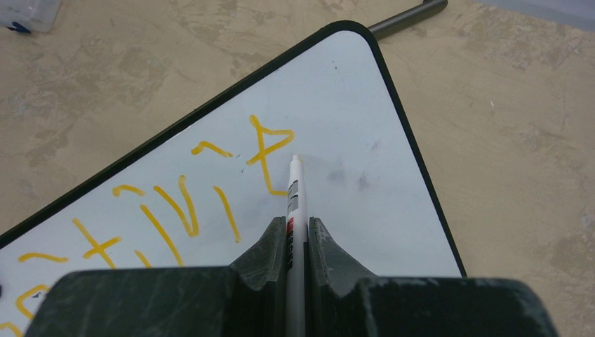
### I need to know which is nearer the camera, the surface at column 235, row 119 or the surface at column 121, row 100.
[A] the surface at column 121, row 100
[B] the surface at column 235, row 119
B

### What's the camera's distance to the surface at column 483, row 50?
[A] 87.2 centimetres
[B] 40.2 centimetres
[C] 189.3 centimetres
B

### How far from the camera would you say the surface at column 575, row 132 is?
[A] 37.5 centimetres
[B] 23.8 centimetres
A

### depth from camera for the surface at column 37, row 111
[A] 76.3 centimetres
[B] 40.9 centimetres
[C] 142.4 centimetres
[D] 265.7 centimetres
B

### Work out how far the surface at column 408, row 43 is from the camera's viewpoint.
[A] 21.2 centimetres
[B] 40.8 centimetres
B

